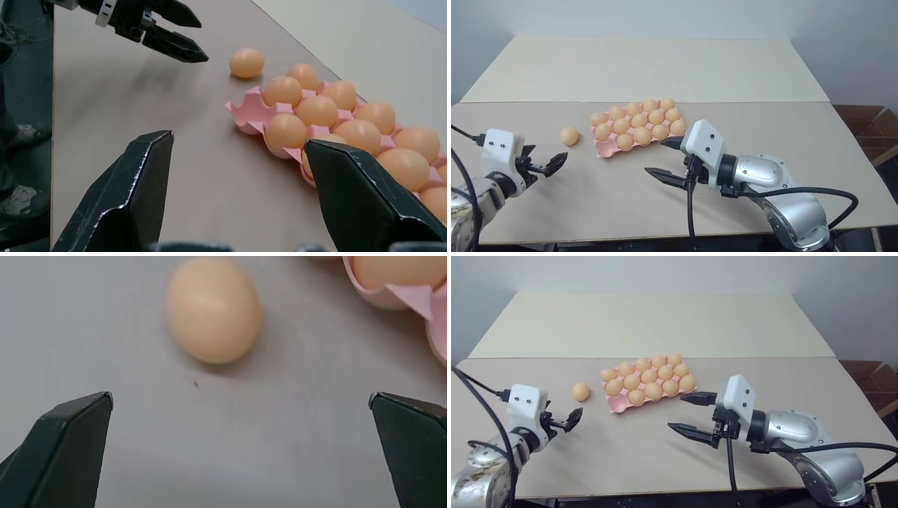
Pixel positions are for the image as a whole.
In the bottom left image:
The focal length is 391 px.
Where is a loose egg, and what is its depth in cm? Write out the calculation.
Location: (214, 310)
Edges: (166, 309), (261, 309)
Size in pixels = 261 - 166 = 95 px
True size ≈ 3.9 cm
Depth = focal length * true size / size in pixels = 391 * 3.9 / 95 = 16.1 cm
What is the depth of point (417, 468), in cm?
8.2
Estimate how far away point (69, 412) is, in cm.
8.0
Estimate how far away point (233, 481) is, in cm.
14.1
